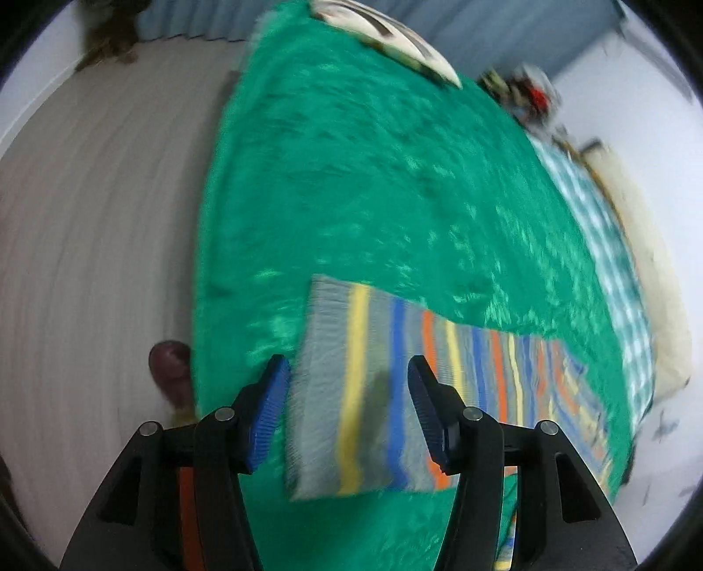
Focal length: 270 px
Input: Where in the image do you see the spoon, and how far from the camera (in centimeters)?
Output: I can't tell, because I don't see any spoon.
Input: Where in the image do you see the bedspread, and how far from the camera (in centimeters)?
Output: column 351, row 175, 17.9 centimeters
Input: If you measured straight from pixel column 367, row 194 to pixel column 355, row 116 with a ruler, what would you get? Reply in plain English.
Output: A straight line from pixel column 367, row 194 to pixel column 355, row 116 would be 10.3 centimeters long.
